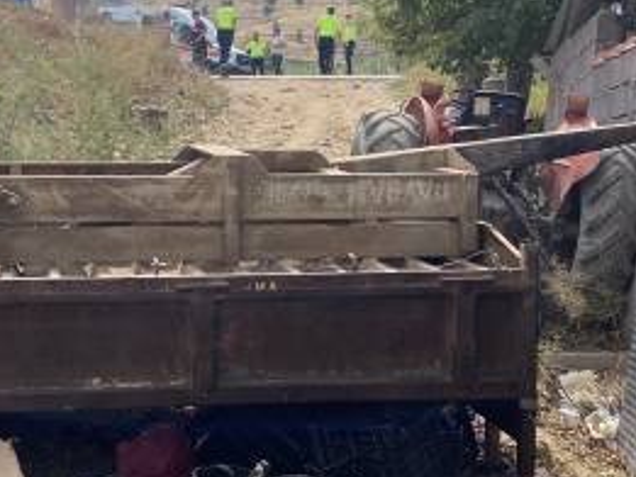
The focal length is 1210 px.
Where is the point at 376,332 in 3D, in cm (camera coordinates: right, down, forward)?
(24, 38, 498)

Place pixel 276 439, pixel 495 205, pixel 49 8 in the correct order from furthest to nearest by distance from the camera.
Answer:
pixel 49 8
pixel 495 205
pixel 276 439

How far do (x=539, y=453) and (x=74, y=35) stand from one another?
15.2 metres

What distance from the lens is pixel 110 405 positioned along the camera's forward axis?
4.76 metres

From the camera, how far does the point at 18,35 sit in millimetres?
17211

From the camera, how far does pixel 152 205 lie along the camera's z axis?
5.11m

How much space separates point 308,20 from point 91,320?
198ft

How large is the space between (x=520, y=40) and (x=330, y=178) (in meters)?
8.65

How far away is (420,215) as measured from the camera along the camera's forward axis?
5.46m

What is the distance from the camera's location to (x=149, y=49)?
19.9m

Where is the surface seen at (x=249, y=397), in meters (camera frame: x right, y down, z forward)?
(-0.28, 0.64, 4.87)

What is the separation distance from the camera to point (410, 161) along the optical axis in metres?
5.82

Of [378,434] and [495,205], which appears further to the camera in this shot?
[495,205]

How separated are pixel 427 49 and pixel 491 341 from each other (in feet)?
32.9

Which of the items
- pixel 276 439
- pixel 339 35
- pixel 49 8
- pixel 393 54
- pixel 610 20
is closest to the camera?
pixel 276 439

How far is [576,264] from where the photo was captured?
788 centimetres

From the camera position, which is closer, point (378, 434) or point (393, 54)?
point (378, 434)

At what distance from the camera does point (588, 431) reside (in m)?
6.54

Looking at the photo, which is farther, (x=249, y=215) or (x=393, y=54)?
(x=393, y=54)

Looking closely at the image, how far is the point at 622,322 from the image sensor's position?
25.3ft

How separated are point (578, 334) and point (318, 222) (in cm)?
296

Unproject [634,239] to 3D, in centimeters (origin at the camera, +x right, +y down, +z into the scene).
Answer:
(196, 1, 778)

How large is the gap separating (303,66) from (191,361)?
3228 cm
